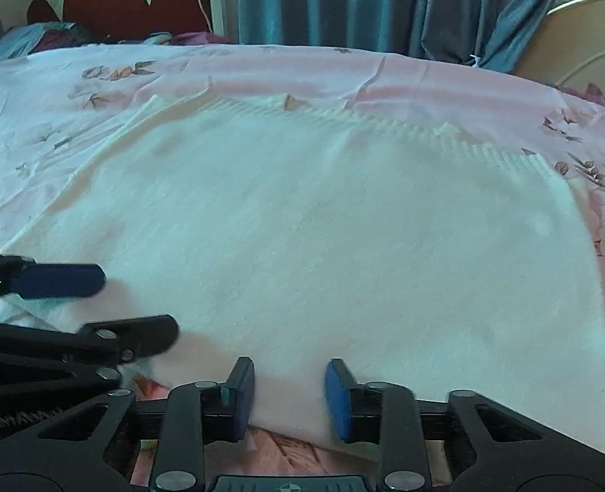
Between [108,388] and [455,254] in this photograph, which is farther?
[455,254]

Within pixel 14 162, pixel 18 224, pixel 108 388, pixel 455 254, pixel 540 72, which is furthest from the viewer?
pixel 540 72

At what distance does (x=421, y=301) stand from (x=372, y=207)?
0.244ft

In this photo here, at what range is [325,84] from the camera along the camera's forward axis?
400 mm

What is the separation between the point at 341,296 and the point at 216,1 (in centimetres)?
172.5

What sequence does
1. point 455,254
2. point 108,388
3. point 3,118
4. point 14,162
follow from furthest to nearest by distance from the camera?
point 3,118
point 14,162
point 455,254
point 108,388

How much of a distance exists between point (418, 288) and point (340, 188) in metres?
0.091

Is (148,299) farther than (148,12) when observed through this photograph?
No

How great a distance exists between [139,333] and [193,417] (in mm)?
82

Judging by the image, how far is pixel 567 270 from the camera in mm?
198

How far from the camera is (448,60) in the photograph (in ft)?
4.320

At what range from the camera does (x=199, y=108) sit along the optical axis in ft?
1.163

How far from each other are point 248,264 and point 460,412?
0.144 metres

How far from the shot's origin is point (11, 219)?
0.243 meters

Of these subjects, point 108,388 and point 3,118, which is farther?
point 3,118

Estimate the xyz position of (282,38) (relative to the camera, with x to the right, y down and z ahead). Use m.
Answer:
(-0.076, -0.863, 1.453)

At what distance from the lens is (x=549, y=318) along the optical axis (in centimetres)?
17.4

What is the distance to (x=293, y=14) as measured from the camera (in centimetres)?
137.8

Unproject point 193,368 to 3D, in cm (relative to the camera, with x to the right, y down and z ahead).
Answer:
(-4.7, 5.3, 15.9)

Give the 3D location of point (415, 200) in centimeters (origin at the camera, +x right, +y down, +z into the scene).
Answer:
(7.3, -3.0, 24.3)

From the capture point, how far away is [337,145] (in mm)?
292

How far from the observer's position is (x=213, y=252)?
209 mm

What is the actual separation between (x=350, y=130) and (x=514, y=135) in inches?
6.90
